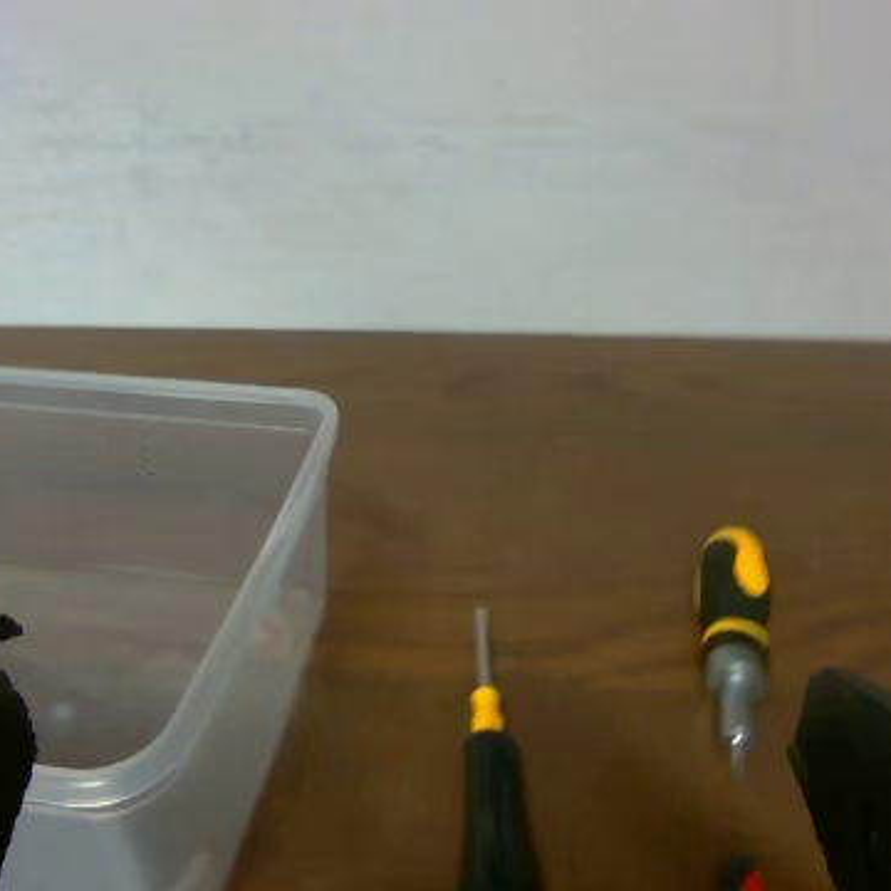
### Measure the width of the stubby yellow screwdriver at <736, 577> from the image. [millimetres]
25

